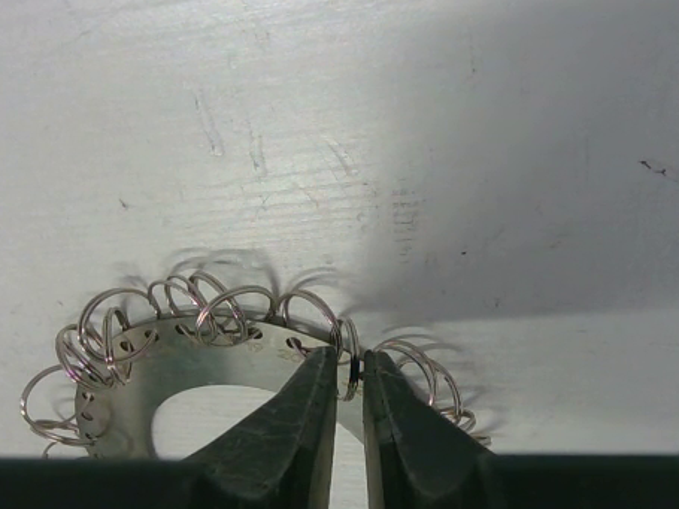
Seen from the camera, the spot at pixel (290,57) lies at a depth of 129 mm.
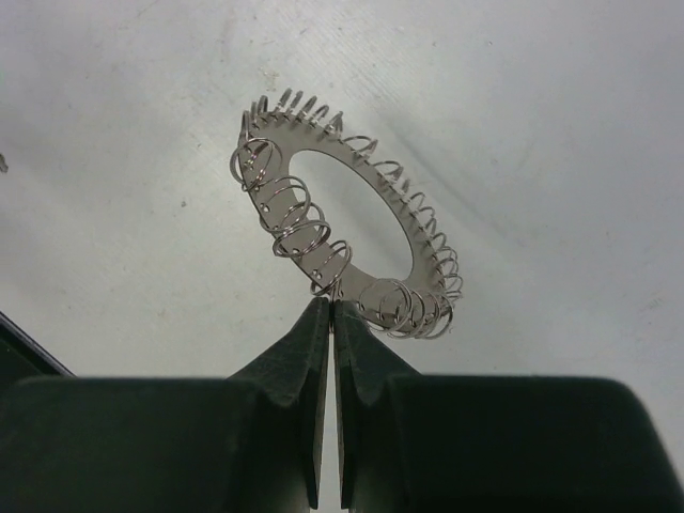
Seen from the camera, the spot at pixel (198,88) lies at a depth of 335 mm.
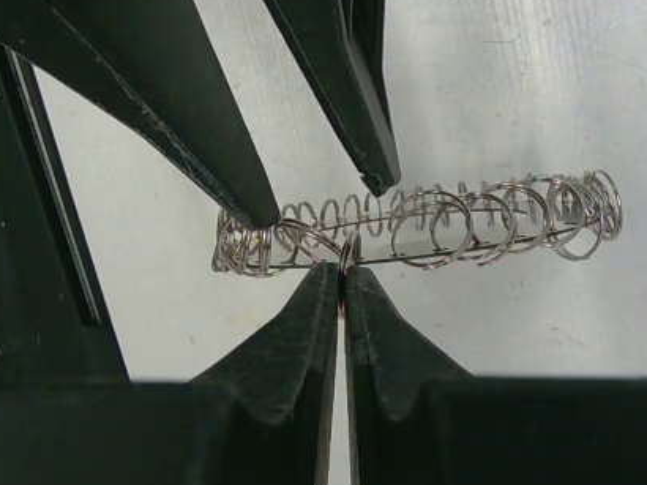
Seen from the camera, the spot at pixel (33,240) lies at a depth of 440 mm.
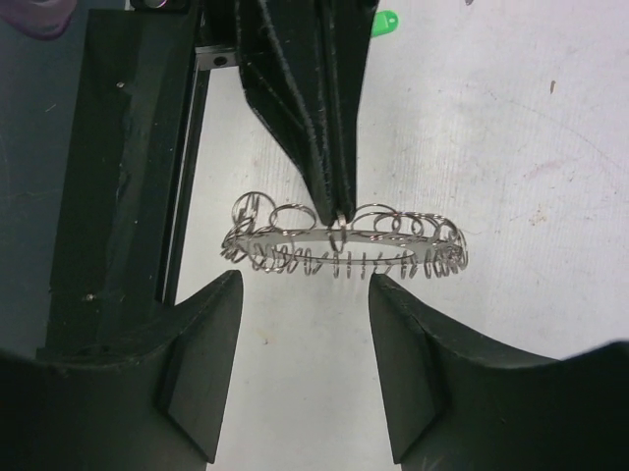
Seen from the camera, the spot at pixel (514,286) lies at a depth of 365 mm.
